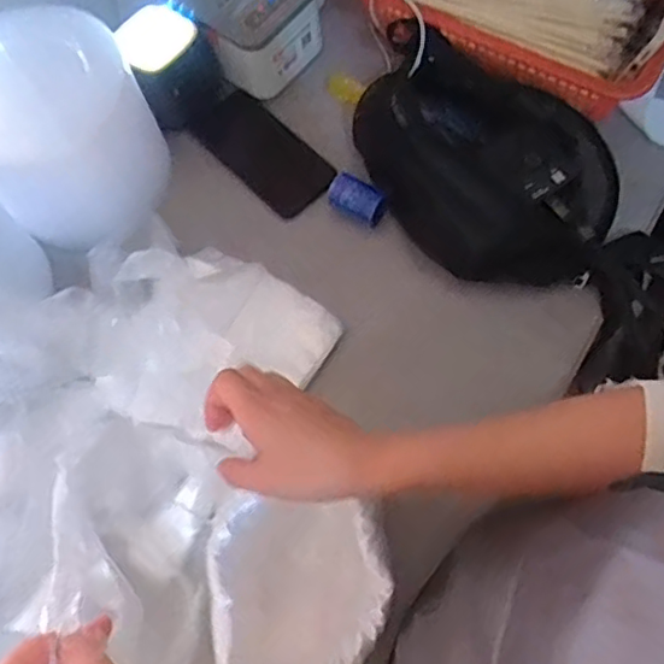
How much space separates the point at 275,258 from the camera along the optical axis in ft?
2.286

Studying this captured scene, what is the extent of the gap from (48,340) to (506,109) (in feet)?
1.515

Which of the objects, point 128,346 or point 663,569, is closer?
point 663,569

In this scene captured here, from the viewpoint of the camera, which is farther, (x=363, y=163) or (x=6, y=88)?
(x=363, y=163)

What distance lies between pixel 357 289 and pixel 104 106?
0.281 meters

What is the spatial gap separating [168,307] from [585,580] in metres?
0.379

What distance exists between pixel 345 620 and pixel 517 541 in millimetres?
208

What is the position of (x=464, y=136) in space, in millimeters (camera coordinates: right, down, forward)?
(130, -191, 677)

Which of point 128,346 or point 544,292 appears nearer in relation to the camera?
point 128,346

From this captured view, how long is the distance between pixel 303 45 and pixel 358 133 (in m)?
0.121

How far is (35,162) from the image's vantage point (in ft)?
2.036

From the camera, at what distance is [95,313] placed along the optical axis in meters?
0.570

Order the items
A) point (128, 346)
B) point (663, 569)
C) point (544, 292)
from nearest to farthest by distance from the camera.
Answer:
point (663, 569) → point (128, 346) → point (544, 292)

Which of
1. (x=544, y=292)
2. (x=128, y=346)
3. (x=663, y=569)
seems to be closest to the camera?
(x=663, y=569)

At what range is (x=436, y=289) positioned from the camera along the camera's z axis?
0.661 meters

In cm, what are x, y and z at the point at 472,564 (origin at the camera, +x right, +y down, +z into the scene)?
(8.4, 13.7, 42.2)

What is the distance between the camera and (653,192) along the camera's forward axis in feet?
2.255

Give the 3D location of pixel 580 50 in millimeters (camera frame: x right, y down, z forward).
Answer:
(256, -291, 706)

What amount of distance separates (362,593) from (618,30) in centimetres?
60.3

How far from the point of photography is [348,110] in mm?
720

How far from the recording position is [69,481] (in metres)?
0.405

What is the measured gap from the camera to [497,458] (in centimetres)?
43.0

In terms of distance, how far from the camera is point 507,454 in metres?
0.428
